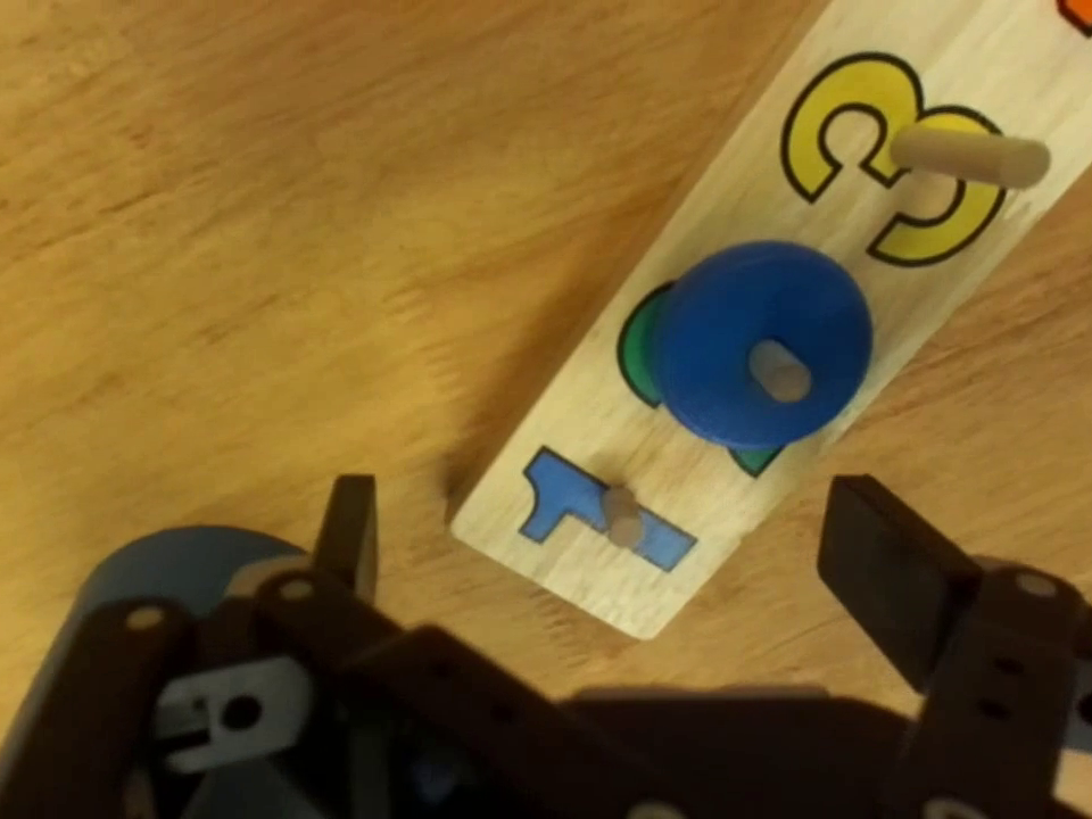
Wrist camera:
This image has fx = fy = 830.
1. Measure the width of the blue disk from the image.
approx. 37 mm
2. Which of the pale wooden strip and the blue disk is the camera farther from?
the pale wooden strip
